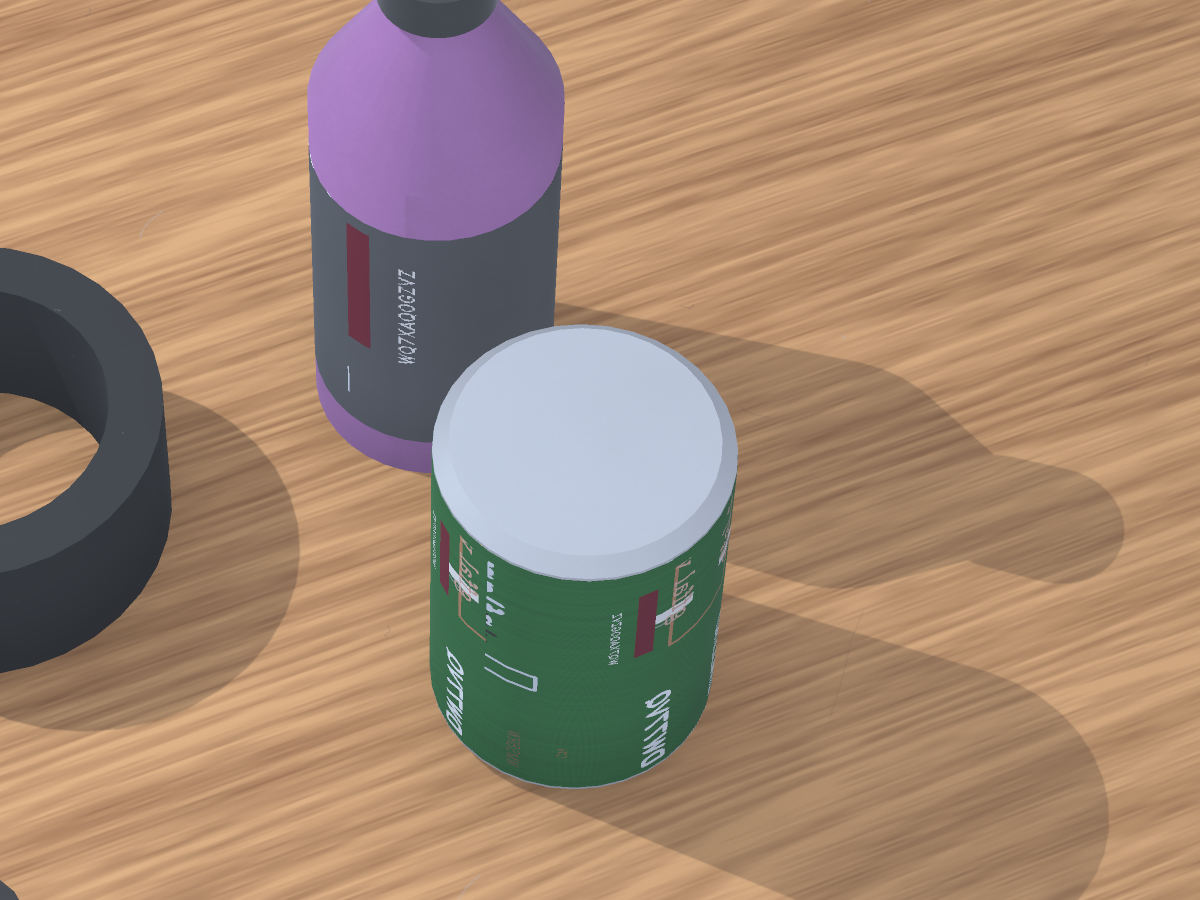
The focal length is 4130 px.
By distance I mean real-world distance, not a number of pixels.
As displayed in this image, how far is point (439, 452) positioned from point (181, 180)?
209mm

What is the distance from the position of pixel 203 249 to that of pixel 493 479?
20.1cm

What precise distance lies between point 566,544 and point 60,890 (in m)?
0.170

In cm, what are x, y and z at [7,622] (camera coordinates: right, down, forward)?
(-15.2, 4.4, 105.9)

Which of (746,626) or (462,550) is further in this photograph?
(746,626)

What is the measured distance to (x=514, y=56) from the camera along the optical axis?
1.013m

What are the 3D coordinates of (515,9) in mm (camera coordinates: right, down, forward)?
(-25, -129, 1210)

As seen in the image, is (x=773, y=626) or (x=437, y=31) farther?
(x=773, y=626)

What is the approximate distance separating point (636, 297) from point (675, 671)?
0.518 ft

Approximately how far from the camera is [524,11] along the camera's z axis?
1.209 meters

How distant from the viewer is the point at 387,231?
1.031 meters

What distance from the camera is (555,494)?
98.5 cm

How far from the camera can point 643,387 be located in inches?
39.48

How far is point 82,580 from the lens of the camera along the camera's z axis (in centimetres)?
106.0

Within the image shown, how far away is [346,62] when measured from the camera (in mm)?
1016

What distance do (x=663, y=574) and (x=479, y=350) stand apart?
0.379 ft

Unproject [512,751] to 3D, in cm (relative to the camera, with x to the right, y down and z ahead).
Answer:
(-2.2, 7.7, 105.2)

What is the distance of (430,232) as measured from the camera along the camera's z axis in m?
1.028

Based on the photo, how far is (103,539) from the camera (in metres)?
1.054

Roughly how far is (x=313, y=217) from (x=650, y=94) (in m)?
0.165
